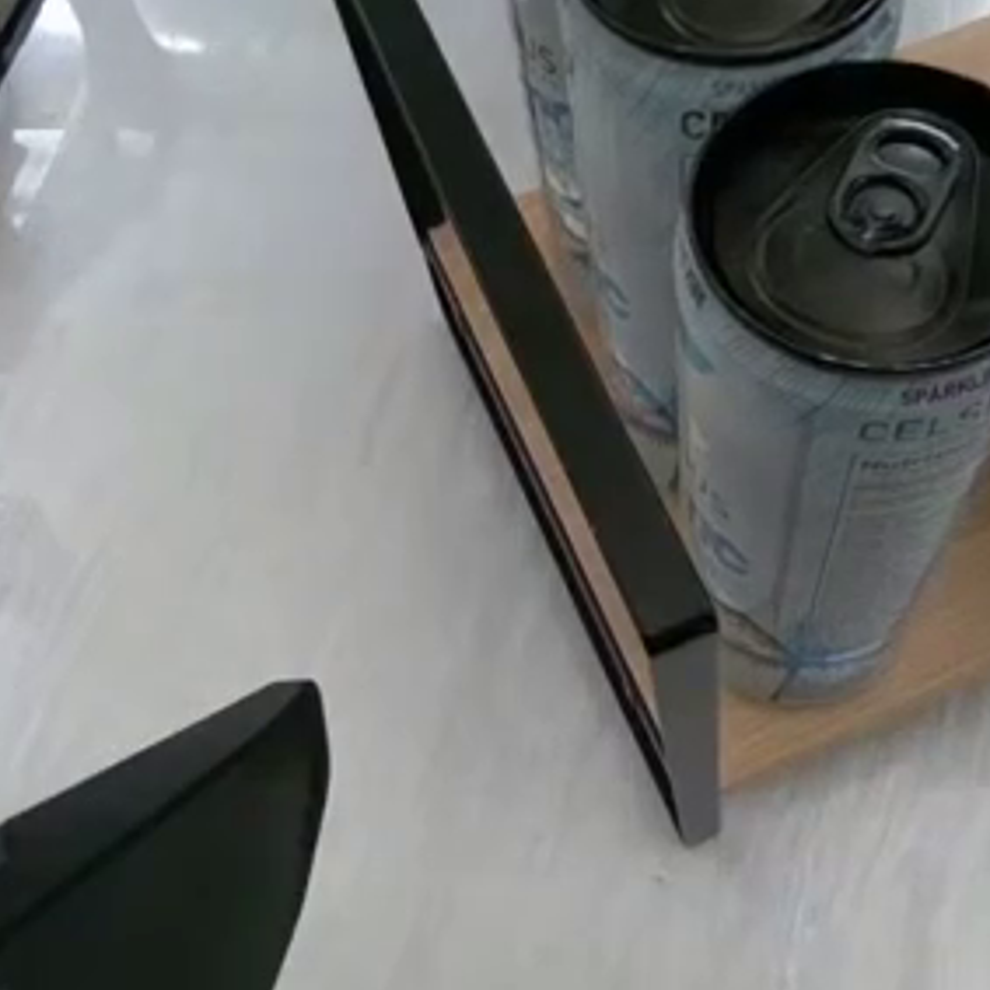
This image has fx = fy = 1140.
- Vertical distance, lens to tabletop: 32.6 cm.
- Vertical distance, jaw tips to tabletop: 21.8 cm.
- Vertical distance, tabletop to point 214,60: 0.0 cm.
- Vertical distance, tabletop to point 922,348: 19.7 cm.
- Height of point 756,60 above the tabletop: 19.9 cm.
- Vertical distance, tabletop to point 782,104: 20.0 cm.
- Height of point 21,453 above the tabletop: 0.0 cm.
